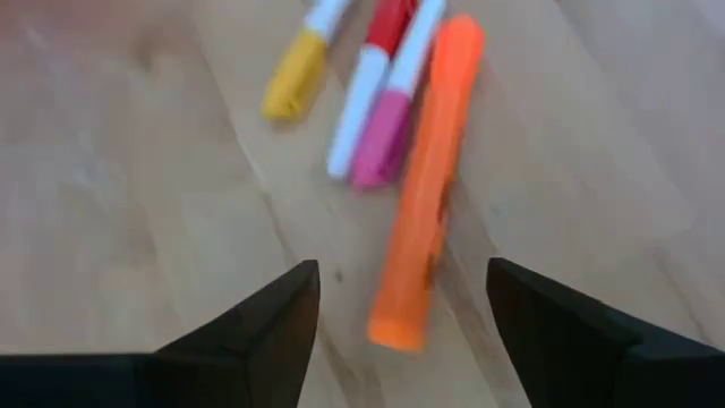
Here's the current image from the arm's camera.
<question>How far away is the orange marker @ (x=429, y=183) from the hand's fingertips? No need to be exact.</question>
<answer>3 cm</answer>
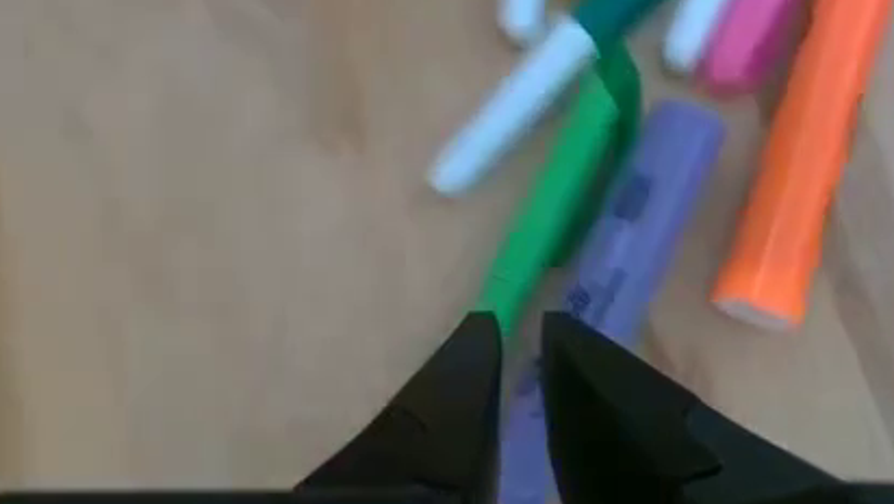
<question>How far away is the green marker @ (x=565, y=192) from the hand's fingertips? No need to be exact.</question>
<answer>6 cm</answer>
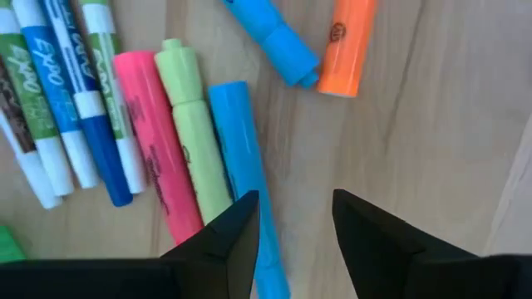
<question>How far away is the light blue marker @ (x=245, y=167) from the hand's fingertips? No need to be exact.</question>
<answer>3 cm</answer>
